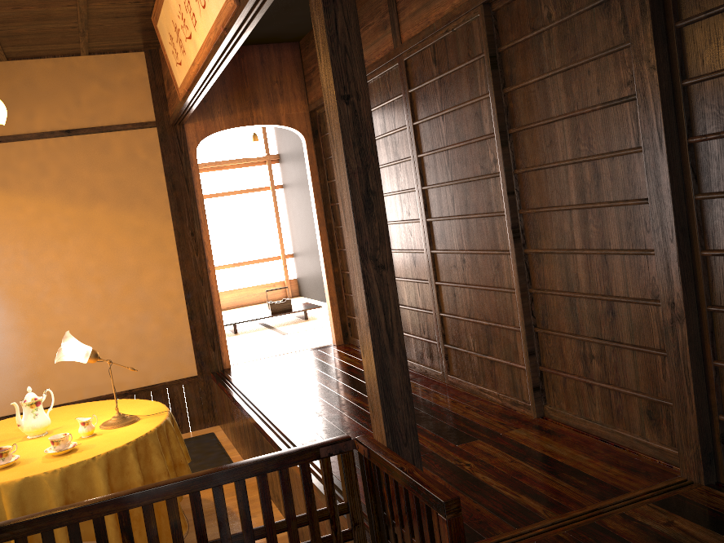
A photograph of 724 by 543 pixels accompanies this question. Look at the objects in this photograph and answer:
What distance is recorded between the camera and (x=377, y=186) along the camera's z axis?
212 cm

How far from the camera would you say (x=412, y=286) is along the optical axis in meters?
4.74

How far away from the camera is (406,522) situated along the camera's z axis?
5.98 ft

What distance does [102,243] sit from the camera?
18.1 feet

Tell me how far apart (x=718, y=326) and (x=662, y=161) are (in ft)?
1.96

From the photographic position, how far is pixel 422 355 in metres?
4.77

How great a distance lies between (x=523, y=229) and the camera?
3496mm

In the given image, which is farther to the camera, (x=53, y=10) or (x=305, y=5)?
(x=305, y=5)

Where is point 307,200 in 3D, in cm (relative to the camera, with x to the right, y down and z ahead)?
(-70, -91, 929)

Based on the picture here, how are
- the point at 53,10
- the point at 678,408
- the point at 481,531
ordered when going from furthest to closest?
the point at 53,10 → the point at 678,408 → the point at 481,531

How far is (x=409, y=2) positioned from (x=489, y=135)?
1.06m

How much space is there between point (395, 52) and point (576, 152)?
5.43ft

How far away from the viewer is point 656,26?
96.7 inches

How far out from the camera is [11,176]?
17.3 feet

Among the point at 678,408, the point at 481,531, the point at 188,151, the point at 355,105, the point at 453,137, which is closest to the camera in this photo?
the point at 355,105

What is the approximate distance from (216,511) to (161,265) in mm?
3972

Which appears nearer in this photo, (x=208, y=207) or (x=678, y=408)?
(x=678, y=408)

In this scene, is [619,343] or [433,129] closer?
[619,343]

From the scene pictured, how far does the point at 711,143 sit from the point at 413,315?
262 centimetres

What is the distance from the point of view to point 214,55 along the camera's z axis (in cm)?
359

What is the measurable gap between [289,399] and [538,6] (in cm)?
276

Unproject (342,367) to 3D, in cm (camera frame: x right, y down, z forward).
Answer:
(-15, 71, 534)

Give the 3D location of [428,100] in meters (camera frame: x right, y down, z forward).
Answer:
(0.38, -0.97, 4.09)
